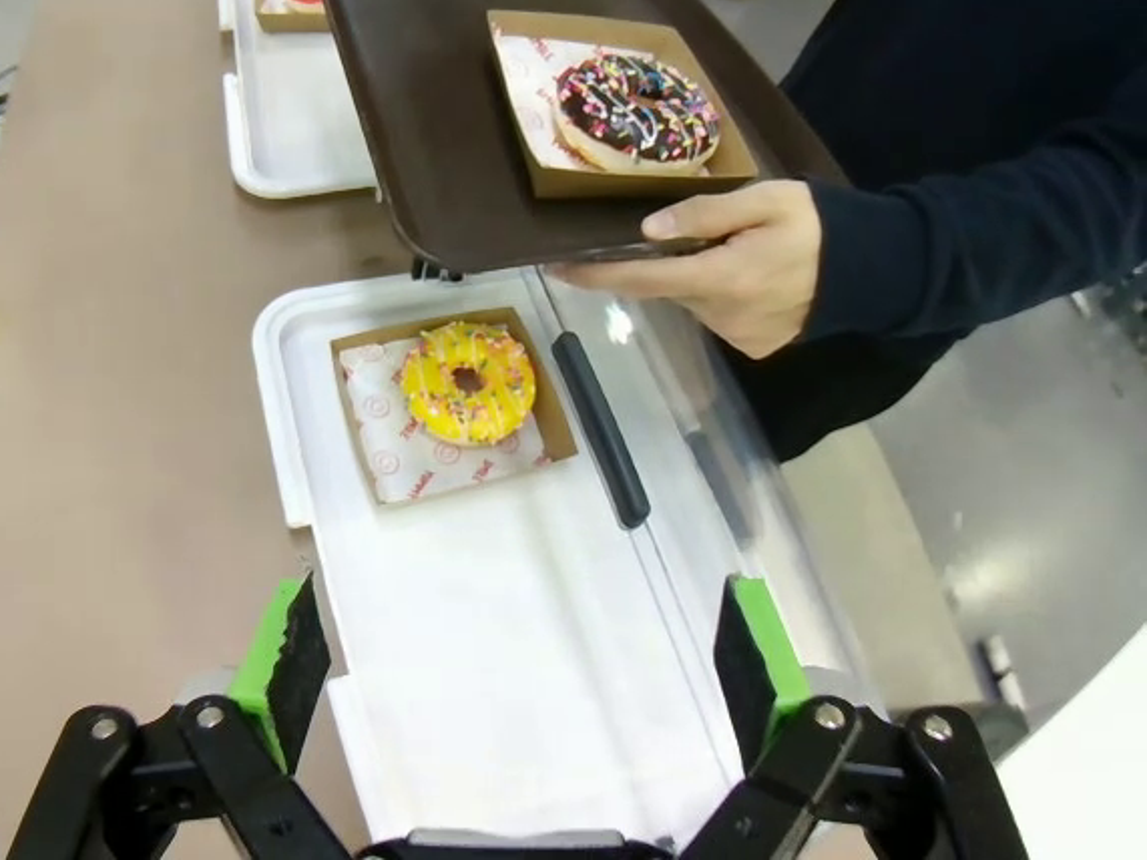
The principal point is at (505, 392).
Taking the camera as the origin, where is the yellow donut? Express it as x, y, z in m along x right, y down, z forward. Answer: (-0.024, -0.011, 0.508)
